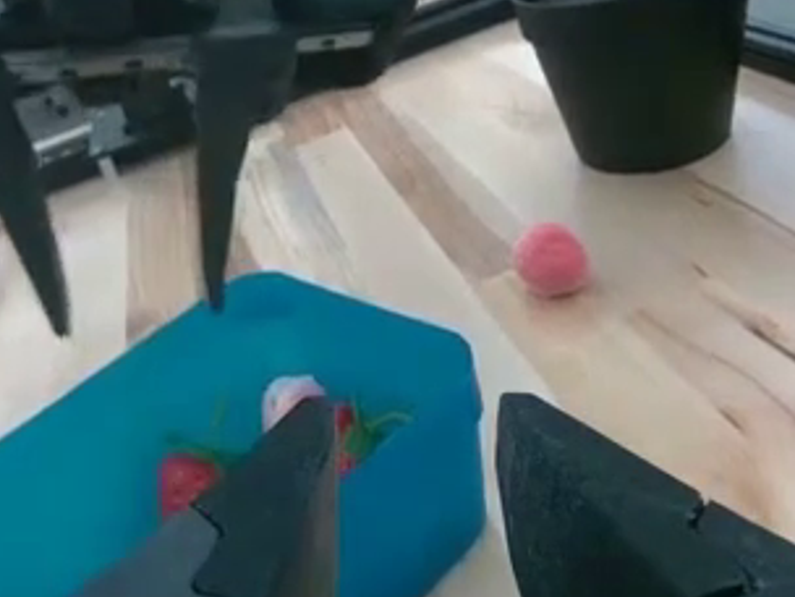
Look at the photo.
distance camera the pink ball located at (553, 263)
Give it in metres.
0.374 m

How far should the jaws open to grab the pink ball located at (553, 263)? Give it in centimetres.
3.1 cm

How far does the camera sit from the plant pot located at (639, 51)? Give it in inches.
15.8 in

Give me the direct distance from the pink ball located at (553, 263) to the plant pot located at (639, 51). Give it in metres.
0.115 m

